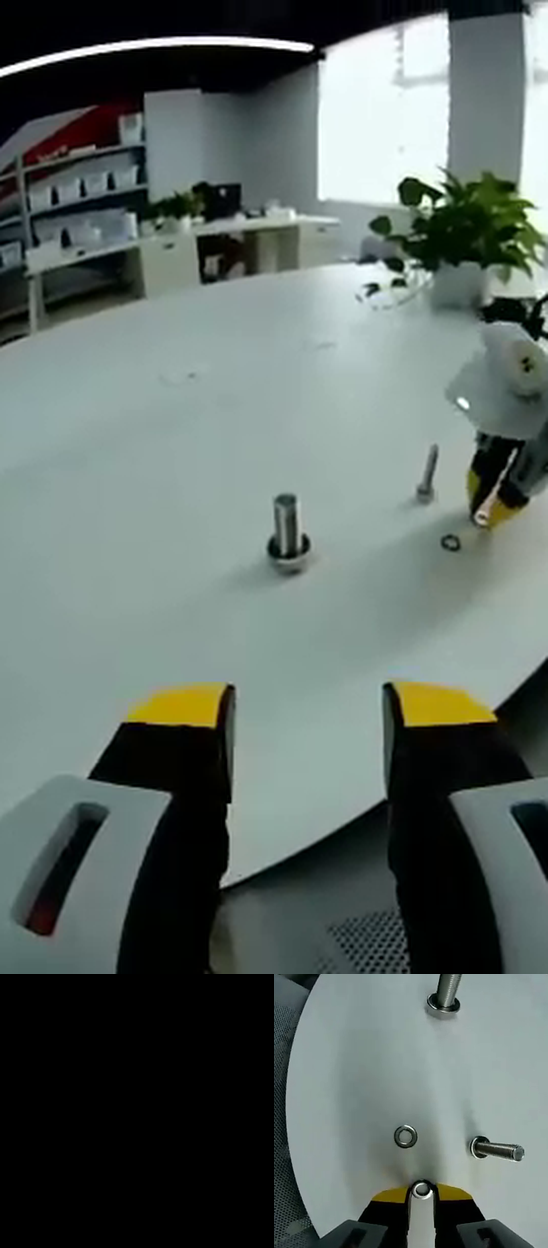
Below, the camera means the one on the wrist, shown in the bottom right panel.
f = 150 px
> Ranking the small bolt @ (496,1150) and the loose washer @ (405,1137) by distance from the camera, which comes out farther?
It would be the loose washer.
> Which is nearer to the camera, would you say: point (423,1184) or point (350,1033)?
Point (423,1184) is nearer.
> I want to know how far point (413,992) is from the camera.
Around 6.1 in.
> what is distance between the loose washer @ (405,1137) and the small bolt @ (496,1150)
Around 2.9 in.
> Estimate the distance between the camera and point (311,1224).
Somewhere near 4.4 in.
